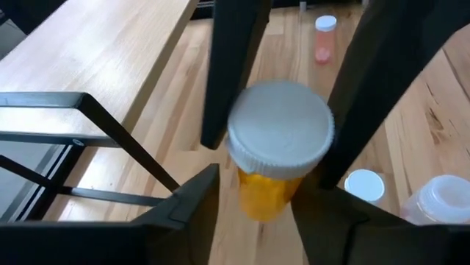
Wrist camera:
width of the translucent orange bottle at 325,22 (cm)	2.5
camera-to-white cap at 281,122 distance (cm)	6.1
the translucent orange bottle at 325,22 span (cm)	6.4
